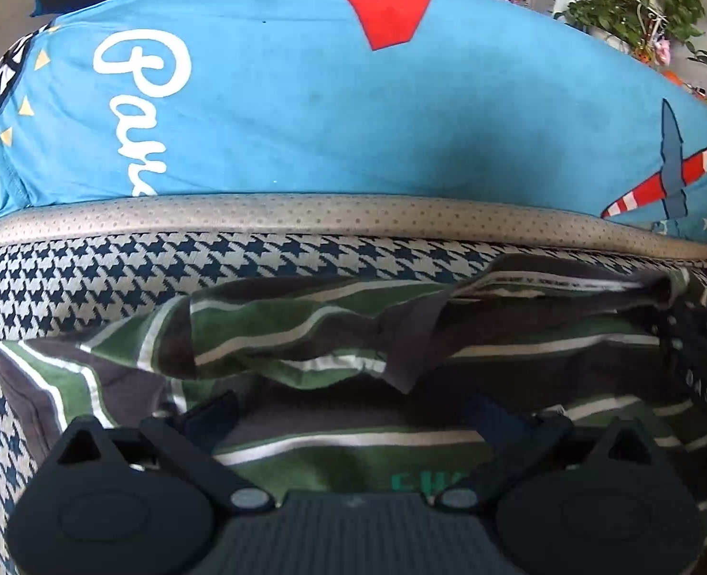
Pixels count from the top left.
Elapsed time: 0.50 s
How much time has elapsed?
0.50 s

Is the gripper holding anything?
No, its jaws look open and empty over the clothing.

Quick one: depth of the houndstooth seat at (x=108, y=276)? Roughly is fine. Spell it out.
Two hundred millimetres.

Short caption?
Striped garment on a patterned sofa

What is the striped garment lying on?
A houndstooth-patterned seat

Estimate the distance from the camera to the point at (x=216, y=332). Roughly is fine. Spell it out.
One hundred forty-four millimetres.

